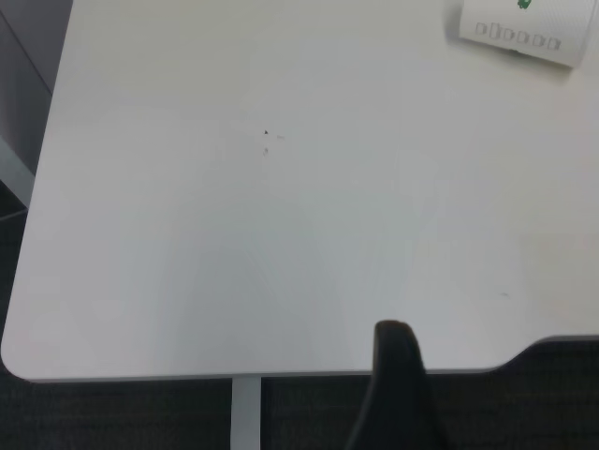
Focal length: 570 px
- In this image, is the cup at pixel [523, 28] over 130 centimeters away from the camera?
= no
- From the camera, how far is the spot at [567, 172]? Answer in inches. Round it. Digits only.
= 22
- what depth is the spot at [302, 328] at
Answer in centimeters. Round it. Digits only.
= 49
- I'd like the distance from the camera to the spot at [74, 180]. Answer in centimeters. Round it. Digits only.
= 56
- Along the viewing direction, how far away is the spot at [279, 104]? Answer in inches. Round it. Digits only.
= 23
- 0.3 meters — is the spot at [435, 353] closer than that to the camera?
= no
